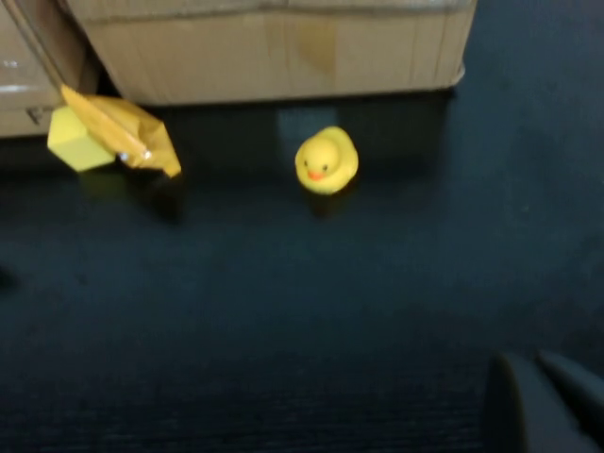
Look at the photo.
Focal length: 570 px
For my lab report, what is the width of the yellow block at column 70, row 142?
Approx. 0.032 m.
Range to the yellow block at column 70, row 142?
Approx. 0.440 m.
